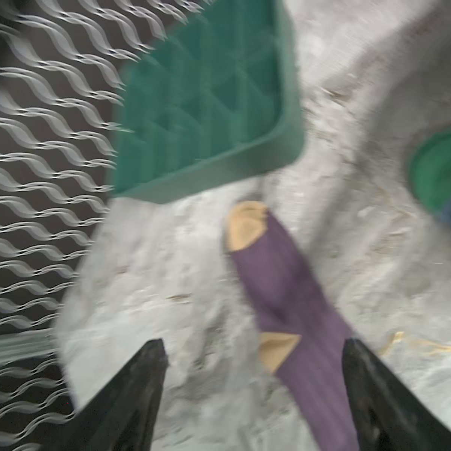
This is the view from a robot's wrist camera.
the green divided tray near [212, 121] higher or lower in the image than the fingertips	higher
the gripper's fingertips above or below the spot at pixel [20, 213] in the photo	below
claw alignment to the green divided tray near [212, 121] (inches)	2.1 left and 1.5 up
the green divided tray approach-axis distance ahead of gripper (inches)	11.4
